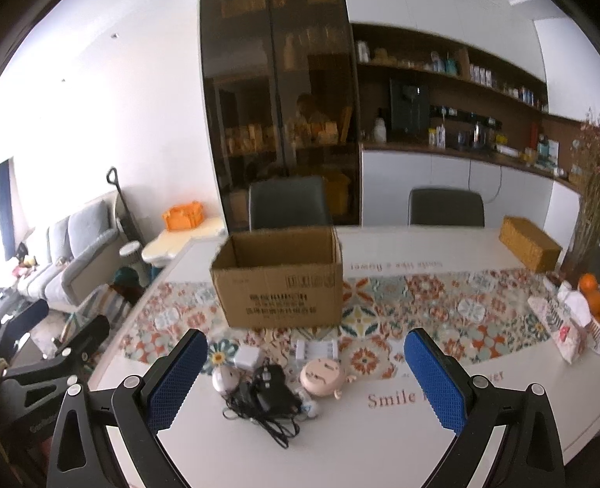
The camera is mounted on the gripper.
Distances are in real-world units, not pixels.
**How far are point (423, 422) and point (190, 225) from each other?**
69.4 in

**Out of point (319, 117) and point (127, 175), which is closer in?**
point (319, 117)

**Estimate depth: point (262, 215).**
45.1 in

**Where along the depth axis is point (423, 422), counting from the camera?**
9.8 in

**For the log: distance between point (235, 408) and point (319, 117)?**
53.2 in

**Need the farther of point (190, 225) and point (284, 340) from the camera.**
point (190, 225)

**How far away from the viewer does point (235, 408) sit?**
11.8 in

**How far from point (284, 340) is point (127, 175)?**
85.0 in

